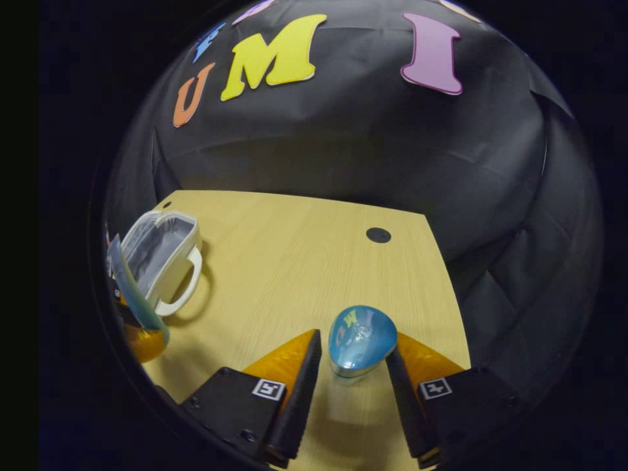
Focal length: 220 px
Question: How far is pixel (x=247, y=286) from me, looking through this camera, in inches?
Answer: Depth: 14.3 inches.

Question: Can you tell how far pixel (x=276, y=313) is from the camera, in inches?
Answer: I'd say 12.3 inches.

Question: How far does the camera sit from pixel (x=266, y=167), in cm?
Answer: Somewhere near 66.5 centimetres.

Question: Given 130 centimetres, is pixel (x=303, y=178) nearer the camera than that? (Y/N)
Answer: Y

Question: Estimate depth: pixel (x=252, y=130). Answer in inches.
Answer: Maybe 23.2 inches.

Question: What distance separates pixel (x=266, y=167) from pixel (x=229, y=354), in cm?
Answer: roughly 60.6 centimetres

